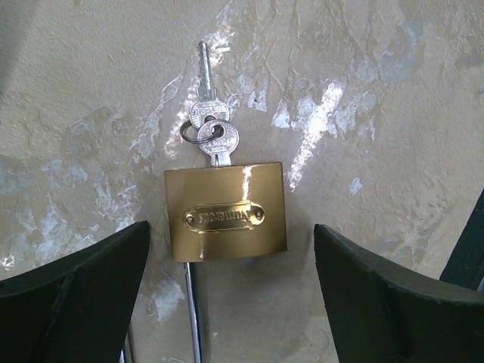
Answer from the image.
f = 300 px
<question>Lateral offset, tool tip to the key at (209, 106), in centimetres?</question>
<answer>My estimate is 1.0 centimetres left.</answer>
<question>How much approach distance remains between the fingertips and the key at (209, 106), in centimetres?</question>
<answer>About 4.7 centimetres along the axis.</answer>
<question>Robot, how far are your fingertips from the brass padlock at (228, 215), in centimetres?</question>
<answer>1.4 centimetres in a straight line.</answer>
